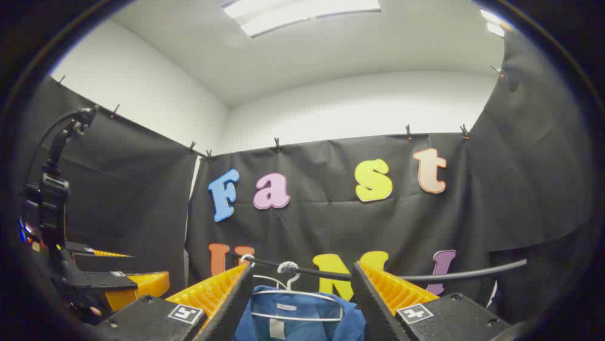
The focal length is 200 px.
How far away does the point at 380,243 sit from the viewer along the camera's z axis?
2.567 feet

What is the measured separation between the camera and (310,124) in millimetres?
2172

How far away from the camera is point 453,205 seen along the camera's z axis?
0.782 metres

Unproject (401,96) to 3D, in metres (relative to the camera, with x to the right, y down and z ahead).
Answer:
(1.222, -1.080, 2.057)

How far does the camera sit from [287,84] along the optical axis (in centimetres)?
263.0

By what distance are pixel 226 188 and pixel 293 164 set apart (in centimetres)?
42.5

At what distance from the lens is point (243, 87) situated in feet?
8.364

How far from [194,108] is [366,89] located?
2.199 m

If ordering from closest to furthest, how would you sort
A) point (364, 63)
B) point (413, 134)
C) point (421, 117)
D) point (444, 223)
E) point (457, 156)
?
point (444, 223), point (457, 156), point (413, 134), point (421, 117), point (364, 63)

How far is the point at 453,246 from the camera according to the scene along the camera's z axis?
66.4 cm

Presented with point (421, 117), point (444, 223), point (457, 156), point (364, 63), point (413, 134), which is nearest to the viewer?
point (444, 223)

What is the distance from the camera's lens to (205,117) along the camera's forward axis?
2.210 m

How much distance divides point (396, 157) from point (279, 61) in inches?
83.57

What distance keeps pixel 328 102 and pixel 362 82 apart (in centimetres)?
66.8

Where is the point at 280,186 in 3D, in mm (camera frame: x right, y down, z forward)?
(-121, 97, 1055)

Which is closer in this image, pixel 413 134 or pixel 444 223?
pixel 444 223

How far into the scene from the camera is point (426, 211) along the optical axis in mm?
805

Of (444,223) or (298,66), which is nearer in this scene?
(444,223)

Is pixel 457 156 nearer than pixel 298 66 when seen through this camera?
Yes

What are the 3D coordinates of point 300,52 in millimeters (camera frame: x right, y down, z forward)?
(-17, -1750, 2082)

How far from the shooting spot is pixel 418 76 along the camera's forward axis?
2.216 metres

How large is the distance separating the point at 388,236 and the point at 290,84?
2.659 metres

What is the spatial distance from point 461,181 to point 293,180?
993 mm
